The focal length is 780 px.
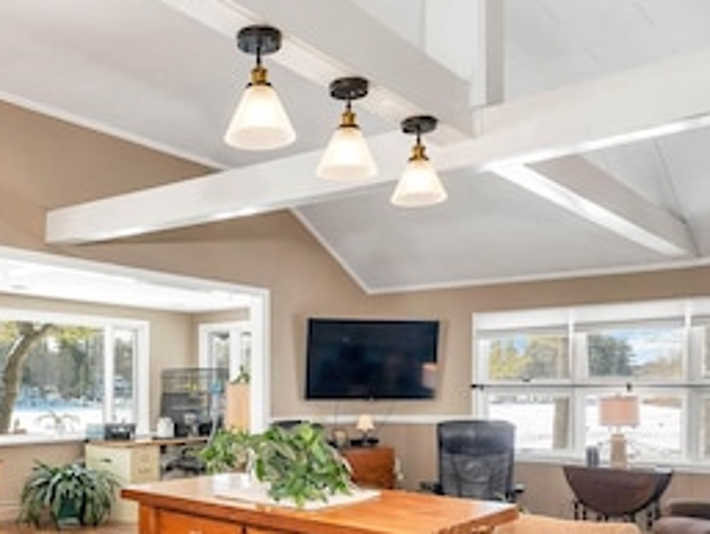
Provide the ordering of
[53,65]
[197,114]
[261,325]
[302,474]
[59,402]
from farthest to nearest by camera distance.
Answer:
[59,402]
[261,325]
[197,114]
[53,65]
[302,474]

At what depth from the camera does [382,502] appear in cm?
252

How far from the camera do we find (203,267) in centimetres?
569

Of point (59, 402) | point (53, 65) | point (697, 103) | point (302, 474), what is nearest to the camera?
point (302, 474)

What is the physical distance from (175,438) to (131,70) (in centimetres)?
465

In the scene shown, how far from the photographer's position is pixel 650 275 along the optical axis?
20.9 feet

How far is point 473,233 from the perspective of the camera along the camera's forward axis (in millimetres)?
6400

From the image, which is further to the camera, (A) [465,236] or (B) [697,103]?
(A) [465,236]

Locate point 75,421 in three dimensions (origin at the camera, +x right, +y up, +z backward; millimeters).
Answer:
(-2980, -1640, -7760)

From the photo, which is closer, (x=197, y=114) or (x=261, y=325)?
(x=197, y=114)

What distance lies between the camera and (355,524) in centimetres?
207

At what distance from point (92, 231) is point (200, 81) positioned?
1059 millimetres

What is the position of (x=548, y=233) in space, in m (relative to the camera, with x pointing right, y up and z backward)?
(1.38, 0.20, -6.21)

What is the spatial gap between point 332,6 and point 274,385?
4.19 metres

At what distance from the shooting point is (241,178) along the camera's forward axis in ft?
13.1

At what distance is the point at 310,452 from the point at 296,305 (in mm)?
4232

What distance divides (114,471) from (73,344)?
5.43 ft

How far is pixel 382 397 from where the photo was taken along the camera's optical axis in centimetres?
678

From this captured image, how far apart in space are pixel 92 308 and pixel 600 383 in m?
5.04

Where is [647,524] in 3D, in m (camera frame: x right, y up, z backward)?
(2.12, -1.94, -5.99)

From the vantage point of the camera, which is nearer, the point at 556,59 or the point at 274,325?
the point at 556,59

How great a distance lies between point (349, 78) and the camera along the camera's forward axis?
103 inches

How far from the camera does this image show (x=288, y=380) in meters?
6.43
